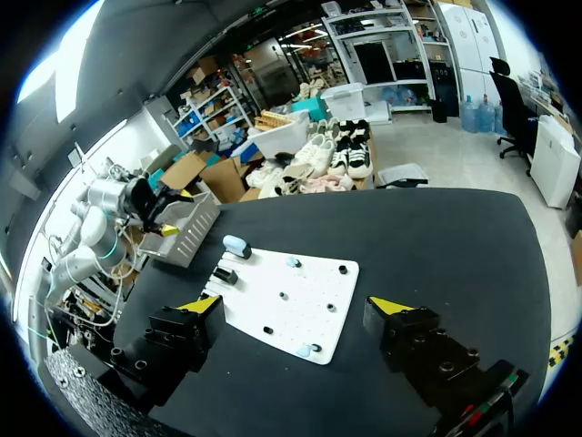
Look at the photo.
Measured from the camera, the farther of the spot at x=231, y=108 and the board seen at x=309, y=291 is the spot at x=231, y=108.
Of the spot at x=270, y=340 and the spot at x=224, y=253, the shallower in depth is the spot at x=270, y=340.
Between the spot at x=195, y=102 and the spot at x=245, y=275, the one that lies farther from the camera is the spot at x=195, y=102.
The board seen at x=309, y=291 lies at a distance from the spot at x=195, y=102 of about 4.486 m.
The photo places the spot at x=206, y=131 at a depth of 3.651 m.
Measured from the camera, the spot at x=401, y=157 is 1.645 m away.
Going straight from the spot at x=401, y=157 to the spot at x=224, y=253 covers 1.915 m.
